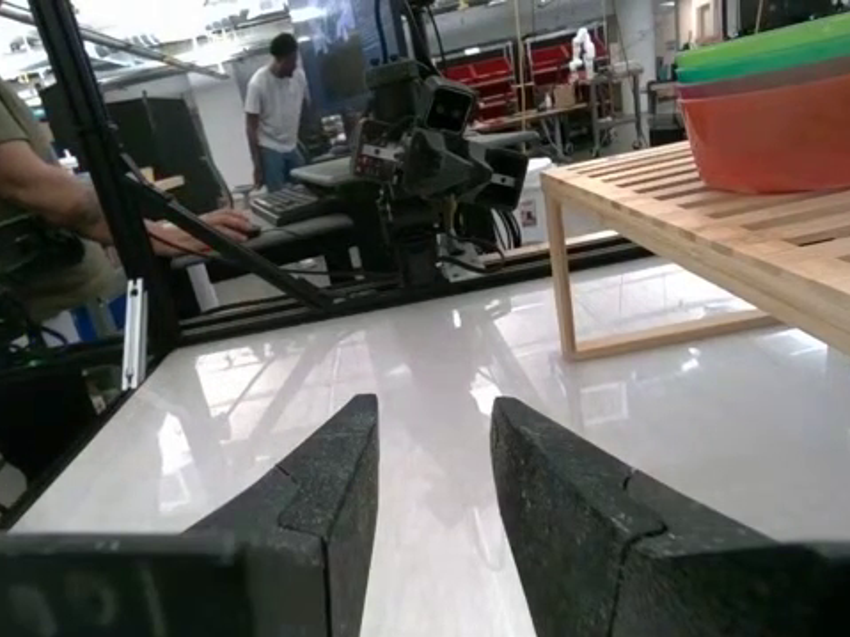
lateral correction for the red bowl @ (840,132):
right
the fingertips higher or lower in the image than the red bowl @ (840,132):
lower
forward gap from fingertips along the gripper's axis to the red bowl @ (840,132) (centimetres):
14.9
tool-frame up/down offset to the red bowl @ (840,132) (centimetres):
up 4.7
